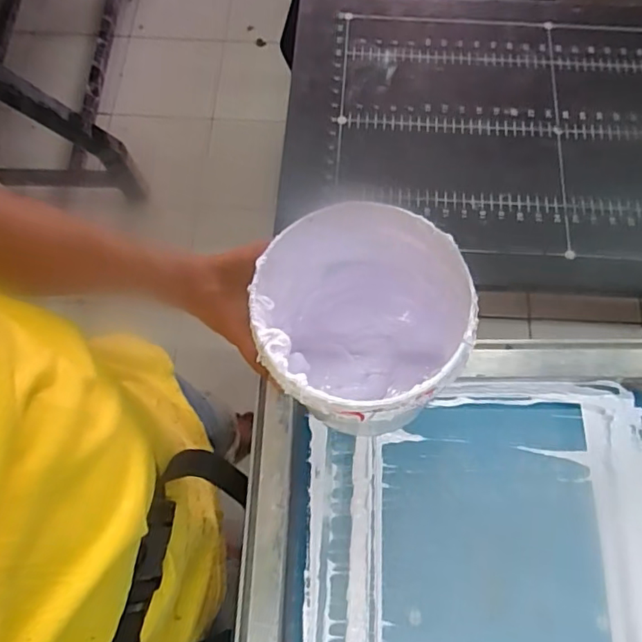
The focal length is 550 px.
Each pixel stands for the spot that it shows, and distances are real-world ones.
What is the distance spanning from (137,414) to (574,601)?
375 mm

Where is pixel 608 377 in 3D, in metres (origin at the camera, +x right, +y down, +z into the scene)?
(0.252, 0.049, 0.463)

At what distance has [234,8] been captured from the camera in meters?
1.693

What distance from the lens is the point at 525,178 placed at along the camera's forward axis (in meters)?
0.604

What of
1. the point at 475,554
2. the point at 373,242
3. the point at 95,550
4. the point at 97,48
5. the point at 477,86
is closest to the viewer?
the point at 95,550

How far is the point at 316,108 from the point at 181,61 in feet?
3.921

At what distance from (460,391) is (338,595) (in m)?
0.203

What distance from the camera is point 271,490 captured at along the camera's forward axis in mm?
479

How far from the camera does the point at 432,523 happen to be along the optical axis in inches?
18.48

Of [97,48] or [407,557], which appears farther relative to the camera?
[97,48]

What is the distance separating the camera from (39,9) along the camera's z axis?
1709mm

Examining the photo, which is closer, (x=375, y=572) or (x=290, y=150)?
(x=375, y=572)

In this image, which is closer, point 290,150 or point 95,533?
point 95,533

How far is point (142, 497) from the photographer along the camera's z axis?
1.172 ft

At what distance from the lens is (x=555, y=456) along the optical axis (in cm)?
47.4

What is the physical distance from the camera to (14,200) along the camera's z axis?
1.410 ft

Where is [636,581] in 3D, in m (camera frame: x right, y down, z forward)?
(0.260, 0.214, 0.436)

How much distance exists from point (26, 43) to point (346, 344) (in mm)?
1705

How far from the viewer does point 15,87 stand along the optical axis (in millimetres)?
1130

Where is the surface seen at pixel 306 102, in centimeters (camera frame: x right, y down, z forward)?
(-1.5, -25.8, 64.8)

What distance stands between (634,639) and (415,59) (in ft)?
2.046

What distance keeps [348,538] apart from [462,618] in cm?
11.1

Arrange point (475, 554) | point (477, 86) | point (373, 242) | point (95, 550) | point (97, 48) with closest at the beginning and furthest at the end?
point (95, 550) → point (373, 242) → point (475, 554) → point (477, 86) → point (97, 48)
